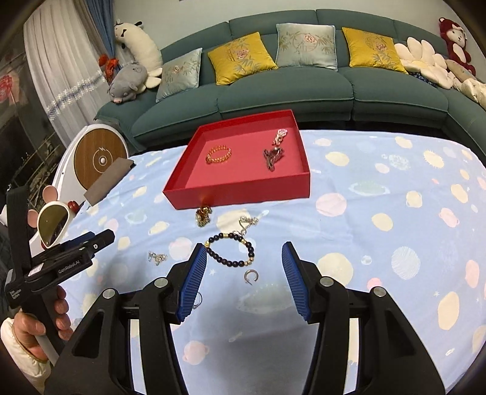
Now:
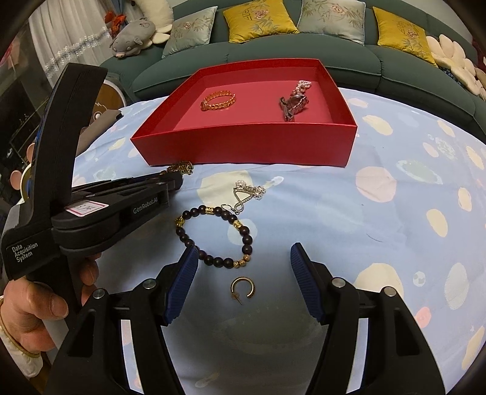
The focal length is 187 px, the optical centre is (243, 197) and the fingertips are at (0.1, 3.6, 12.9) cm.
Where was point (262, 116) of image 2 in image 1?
[252, 167]
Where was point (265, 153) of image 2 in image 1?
[257, 195]
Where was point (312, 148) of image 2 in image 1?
[285, 190]
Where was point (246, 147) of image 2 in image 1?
[244, 194]
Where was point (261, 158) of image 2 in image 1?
[254, 199]
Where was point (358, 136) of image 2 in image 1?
[320, 172]
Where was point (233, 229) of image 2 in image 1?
[241, 245]
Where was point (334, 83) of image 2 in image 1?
[301, 132]
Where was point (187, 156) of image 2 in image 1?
[205, 202]
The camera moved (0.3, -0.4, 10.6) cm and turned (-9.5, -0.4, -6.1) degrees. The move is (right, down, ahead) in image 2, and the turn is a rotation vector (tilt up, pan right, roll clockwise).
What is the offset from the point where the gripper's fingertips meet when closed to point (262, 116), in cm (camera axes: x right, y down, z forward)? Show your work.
Match in image 1: (252, 167)
Lens distortion: too large to triangulate
Depth: about 24.2 cm
Right of the camera: about 2.7 cm
Down from the camera: about -11.2 cm
Offset = (right, down, depth) - fingertips = (2.7, -11.2, 24.2) - (0.1, 3.6, 12.9) = (2.6, -14.8, 11.3) cm
If I closed now, would that point be between the fingertips? no
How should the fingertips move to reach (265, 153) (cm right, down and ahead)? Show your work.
Match in image 1: (257, 195)
Lens distortion: too large to triangulate
Depth: about 17.3 cm
Right of the camera = (x - centre x) * depth / focal length = (265 - 243) * 17.3 / 187 = 2.0 cm
Down from the camera = (y - centre y) * depth / focal length = (153 - 197) * 17.3 / 187 = -4.1 cm
Offset = (right, down, depth) - fingertips = (2.0, -4.1, 17.3) - (0.1, 3.6, 12.9) = (1.9, -7.7, 4.4) cm
If I closed now, would that point be between the fingertips? no
